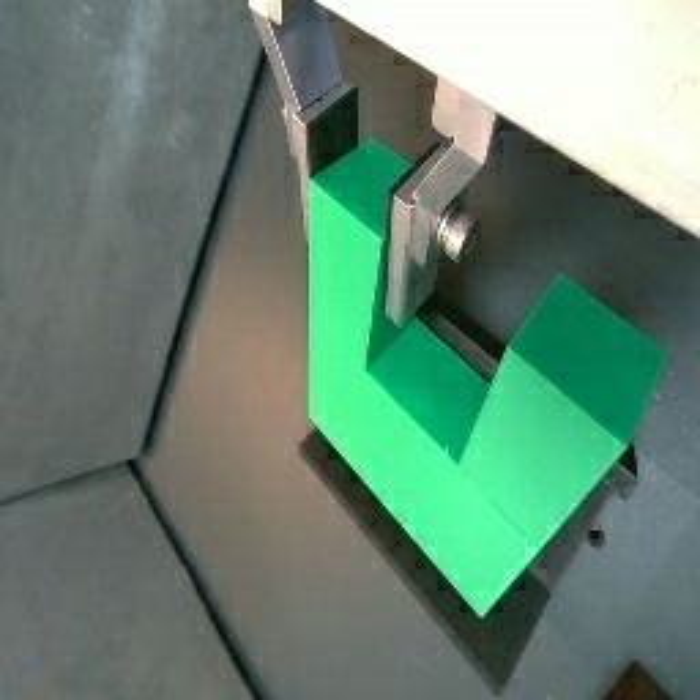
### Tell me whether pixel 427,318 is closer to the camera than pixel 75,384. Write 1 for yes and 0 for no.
1

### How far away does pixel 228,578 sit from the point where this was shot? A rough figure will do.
304 mm

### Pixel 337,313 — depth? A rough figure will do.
153 mm

